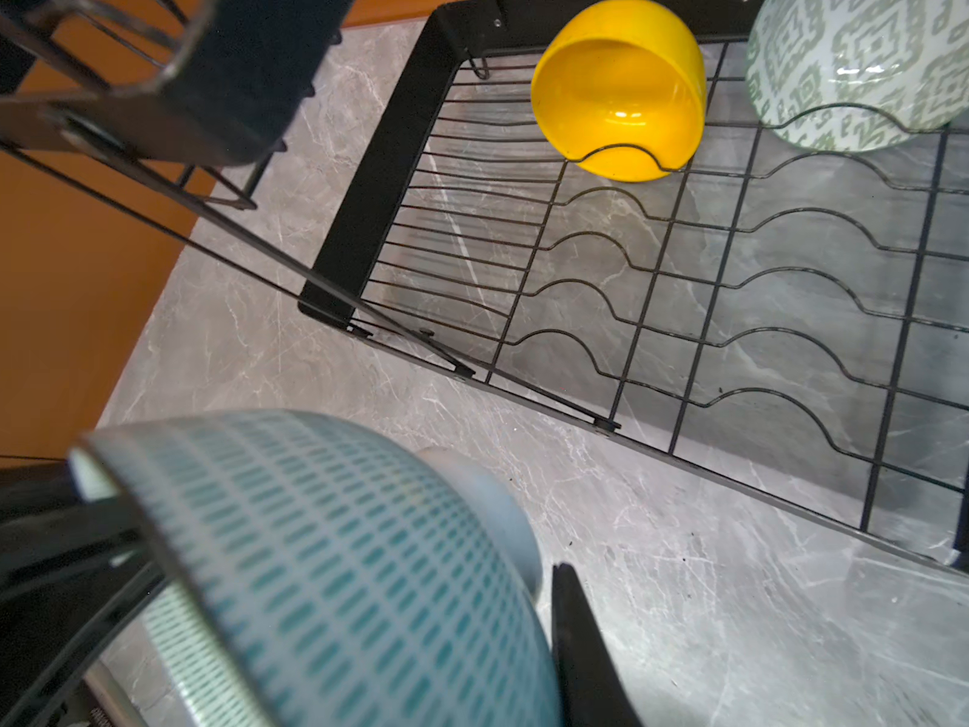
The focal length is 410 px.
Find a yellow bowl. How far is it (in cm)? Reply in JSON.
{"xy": [621, 94], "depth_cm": 28.7}
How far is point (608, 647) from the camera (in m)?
0.239
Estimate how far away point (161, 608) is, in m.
0.101
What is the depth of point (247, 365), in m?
0.429
